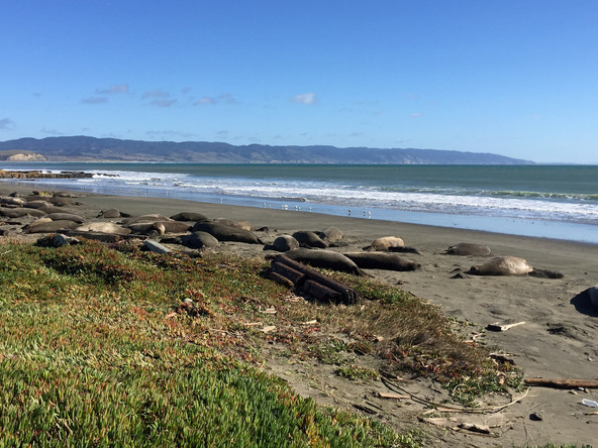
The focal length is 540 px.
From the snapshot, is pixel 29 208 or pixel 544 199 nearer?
pixel 29 208

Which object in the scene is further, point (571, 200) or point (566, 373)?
point (571, 200)

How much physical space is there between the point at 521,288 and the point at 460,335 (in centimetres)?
436

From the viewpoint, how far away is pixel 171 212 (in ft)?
90.7

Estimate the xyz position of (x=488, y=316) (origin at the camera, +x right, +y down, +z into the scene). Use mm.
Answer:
(3378, 1657, 9909)

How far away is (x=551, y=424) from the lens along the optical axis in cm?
561

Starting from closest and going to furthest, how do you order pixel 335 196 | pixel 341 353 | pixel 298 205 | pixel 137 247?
pixel 341 353, pixel 137 247, pixel 298 205, pixel 335 196

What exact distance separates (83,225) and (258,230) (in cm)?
644

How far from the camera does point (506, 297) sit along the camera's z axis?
1136 cm

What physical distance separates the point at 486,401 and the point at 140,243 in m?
10.2

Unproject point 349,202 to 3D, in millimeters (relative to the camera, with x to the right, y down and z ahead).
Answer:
(3359, -1471, 36836)

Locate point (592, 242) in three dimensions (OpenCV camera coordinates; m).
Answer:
(10.11, 0.65, 19.39)

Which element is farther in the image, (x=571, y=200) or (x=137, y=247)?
(x=571, y=200)

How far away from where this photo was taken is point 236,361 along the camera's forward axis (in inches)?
233

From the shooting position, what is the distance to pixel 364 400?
5.74 meters

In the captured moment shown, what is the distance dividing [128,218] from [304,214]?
9740 millimetres

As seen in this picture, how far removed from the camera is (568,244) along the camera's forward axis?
18.9 metres

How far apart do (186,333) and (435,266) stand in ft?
30.1

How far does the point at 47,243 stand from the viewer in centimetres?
1181

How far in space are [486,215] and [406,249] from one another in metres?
14.7

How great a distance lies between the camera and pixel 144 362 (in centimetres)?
524

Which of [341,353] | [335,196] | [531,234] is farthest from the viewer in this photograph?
[335,196]

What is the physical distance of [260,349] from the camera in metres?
6.86
